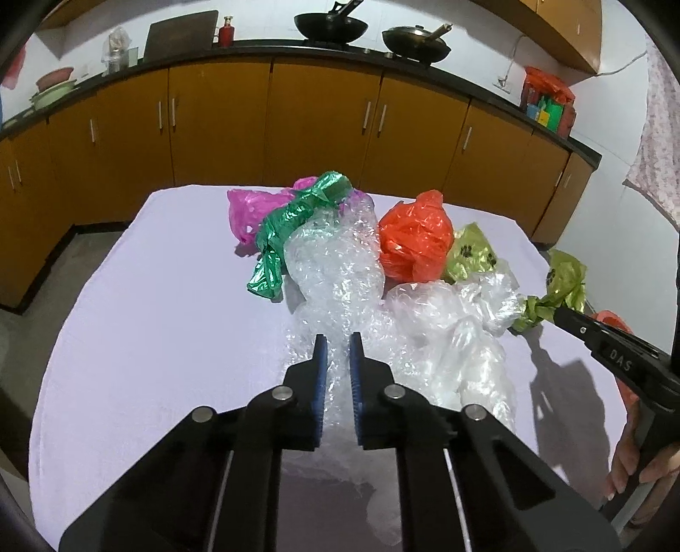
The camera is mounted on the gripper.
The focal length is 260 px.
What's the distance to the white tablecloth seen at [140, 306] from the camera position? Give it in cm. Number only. 16.4
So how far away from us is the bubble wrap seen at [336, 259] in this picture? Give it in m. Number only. 0.154
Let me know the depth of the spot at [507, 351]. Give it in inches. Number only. 7.5
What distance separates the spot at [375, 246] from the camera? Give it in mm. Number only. 168
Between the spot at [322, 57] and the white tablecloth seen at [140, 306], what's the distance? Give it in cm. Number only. 88.5
